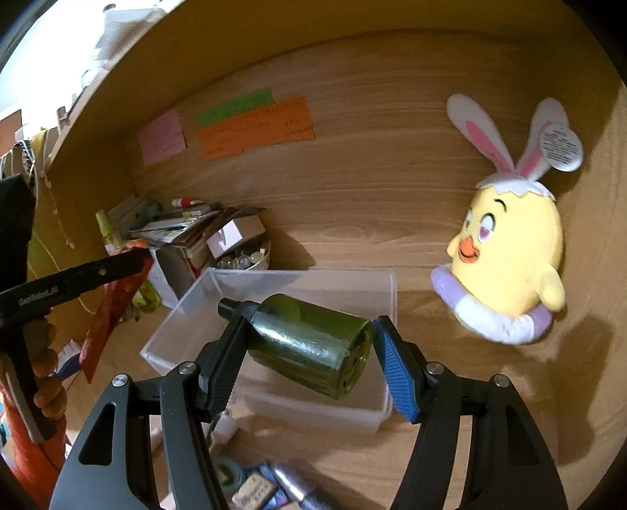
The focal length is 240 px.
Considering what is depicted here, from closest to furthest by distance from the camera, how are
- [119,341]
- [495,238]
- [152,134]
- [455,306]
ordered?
[495,238], [455,306], [119,341], [152,134]

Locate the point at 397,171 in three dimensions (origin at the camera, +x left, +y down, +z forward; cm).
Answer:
(-11.8, -11.9, 29.0)

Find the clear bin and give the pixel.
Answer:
(274,283)

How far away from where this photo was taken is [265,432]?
0.647ft

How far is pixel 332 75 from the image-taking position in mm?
240

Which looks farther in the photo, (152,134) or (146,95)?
(152,134)

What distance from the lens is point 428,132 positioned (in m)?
0.245

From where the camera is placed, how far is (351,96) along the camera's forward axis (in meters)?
0.252

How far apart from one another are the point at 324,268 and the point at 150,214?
0.395 m

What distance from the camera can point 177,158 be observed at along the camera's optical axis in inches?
15.17

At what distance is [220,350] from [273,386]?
7.65 inches

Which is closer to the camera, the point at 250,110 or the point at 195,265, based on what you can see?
the point at 250,110

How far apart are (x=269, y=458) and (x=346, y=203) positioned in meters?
0.334

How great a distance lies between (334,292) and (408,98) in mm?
259

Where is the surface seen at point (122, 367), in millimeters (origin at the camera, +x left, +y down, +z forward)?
(308, 176, 284)

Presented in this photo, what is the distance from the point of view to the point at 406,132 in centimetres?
25.7

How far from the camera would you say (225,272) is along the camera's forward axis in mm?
321

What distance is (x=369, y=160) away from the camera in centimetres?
29.6
